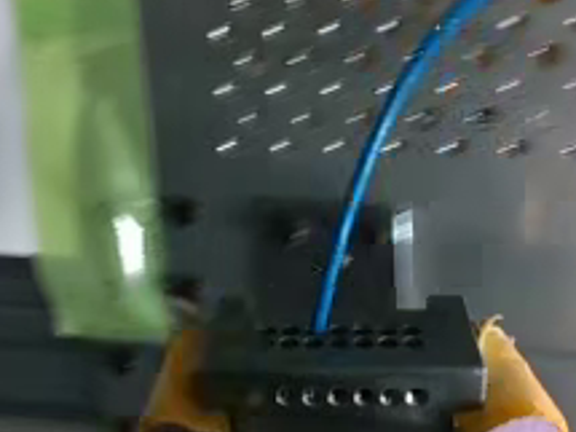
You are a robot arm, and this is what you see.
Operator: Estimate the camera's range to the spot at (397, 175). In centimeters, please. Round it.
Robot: 28
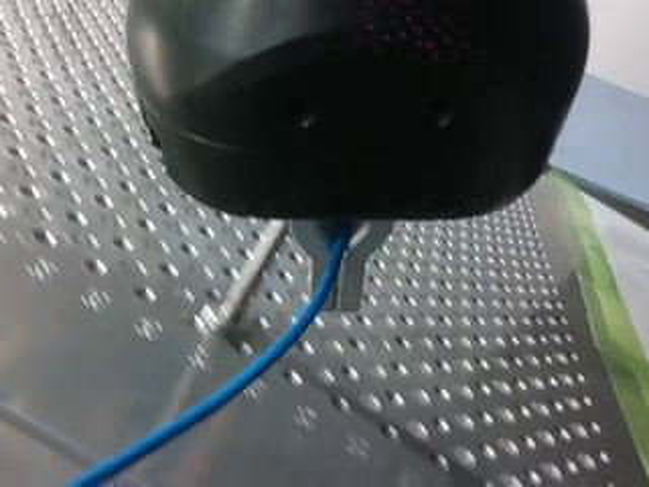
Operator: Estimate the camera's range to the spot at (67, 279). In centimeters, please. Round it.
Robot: 20
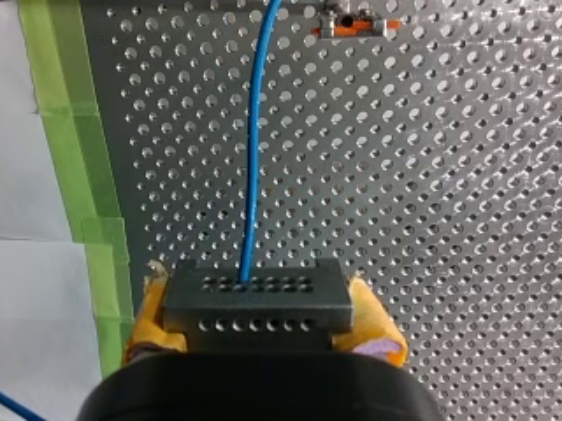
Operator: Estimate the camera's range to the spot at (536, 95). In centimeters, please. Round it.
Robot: 42
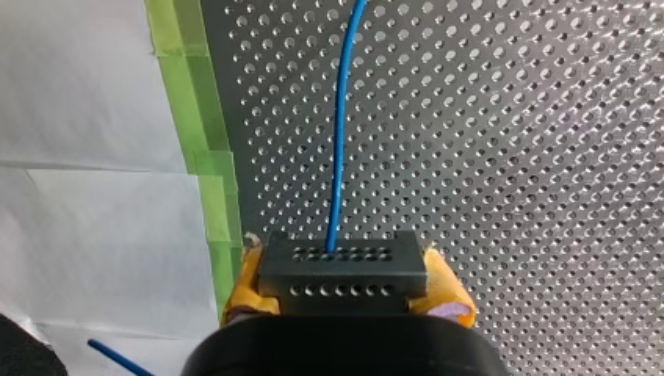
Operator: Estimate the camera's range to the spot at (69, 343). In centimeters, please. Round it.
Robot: 67
